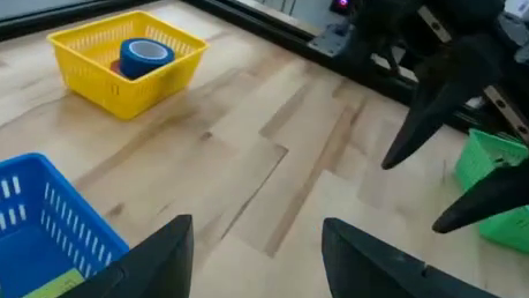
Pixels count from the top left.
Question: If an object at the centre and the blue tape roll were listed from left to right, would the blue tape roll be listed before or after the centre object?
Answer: before

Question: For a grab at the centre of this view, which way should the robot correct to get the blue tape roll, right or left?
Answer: left

